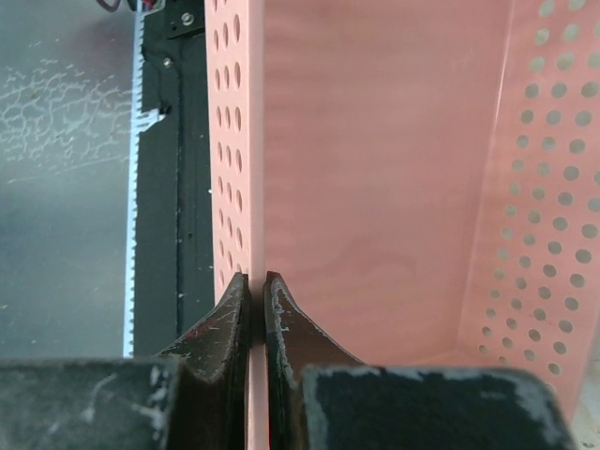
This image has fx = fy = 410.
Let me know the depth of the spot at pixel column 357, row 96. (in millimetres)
233 millimeters
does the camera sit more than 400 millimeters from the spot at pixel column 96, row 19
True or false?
true
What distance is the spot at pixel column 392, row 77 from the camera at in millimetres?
241 millimeters
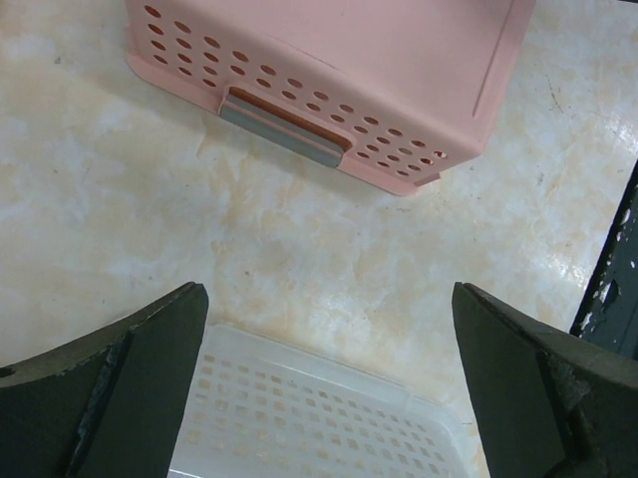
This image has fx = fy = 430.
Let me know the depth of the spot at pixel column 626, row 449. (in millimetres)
61 millimeters
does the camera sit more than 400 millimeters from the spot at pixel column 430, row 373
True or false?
false
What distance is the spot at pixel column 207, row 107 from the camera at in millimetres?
266 millimeters
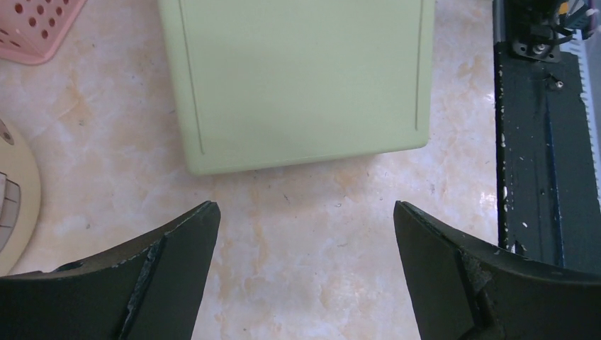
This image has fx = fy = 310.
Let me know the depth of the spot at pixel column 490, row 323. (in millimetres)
71 millimeters
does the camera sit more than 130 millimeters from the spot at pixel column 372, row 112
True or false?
true
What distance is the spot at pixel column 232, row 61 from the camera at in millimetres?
210 millimeters
